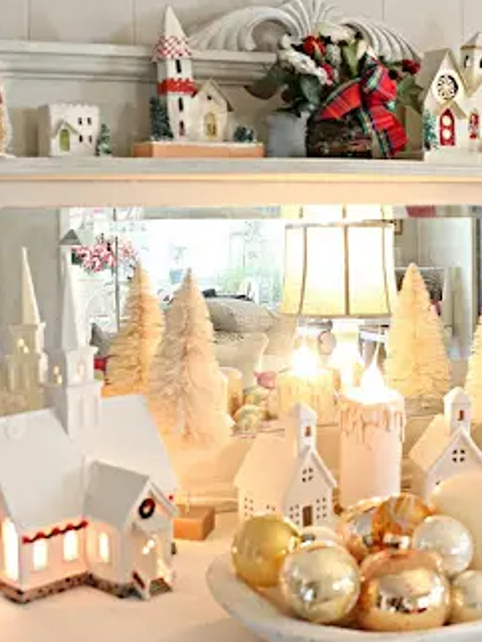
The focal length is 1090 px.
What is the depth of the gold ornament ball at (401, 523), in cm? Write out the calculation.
Edge pixels: (374, 514), (430, 514)
True size ≈ 6.1 cm
Apparent size = 430 − 374 = 56 px
Depth = focal length × true size / apparent size = 1090 × 6.1 / 56 = 118.7 cm
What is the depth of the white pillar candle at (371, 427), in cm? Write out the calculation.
Edge pixels: (373, 362), (371, 500)
True size ≈ 18.6 cm
Apparent size = √((373 − 371)² + (500 − 362)²) = 138 px
Depth = focal length × true size / apparent size = 1090 × 18.6 / 138 = 146.9 cm
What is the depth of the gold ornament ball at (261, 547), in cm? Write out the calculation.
Edge pixels: (278, 515), (243, 582)
True size ≈ 7.7 cm
Apparent size = √((278 − 243)² + (582 − 515)²) = 76 px
Depth = focal length × true size / apparent size = 1090 × 7.7 / 76 = 110.4 cm
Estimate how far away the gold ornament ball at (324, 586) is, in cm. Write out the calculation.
Edge pixels: (319, 540), (319, 625)
True size ≈ 8.0 cm
Apparent size = 625 − 540 = 85 px
Depth = focal length × true size / apparent size = 1090 × 8.0 / 85 = 102.6 cm
